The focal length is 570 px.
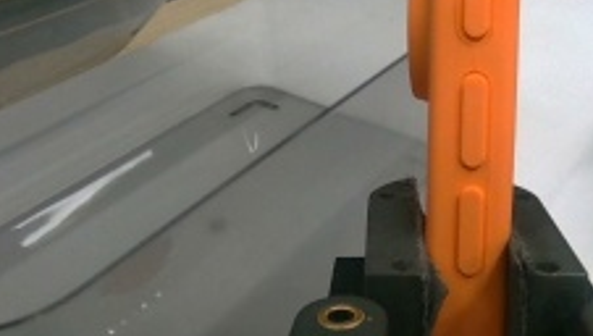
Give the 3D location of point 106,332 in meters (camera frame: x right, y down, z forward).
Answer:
(-0.039, 0.034, 0.126)

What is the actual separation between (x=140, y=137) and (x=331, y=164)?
0.198m

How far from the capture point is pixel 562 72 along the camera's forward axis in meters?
0.365

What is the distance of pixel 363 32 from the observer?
305 millimetres

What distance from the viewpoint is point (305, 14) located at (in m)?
0.326

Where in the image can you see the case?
(470, 140)

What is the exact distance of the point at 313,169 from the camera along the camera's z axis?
0.532ft

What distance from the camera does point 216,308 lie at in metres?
0.153

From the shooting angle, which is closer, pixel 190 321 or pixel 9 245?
pixel 190 321

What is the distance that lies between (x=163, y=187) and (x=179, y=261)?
0.174 metres

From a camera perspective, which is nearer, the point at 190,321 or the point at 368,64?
the point at 190,321

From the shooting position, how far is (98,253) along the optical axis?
26.9 centimetres

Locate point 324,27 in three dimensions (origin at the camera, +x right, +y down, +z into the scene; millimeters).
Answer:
(17, -78, 322)

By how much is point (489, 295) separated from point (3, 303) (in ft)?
0.745

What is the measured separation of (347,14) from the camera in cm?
30.5

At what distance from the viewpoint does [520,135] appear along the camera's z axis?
12.33 inches

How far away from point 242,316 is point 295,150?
5.1cm

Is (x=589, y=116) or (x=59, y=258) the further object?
(x=589, y=116)
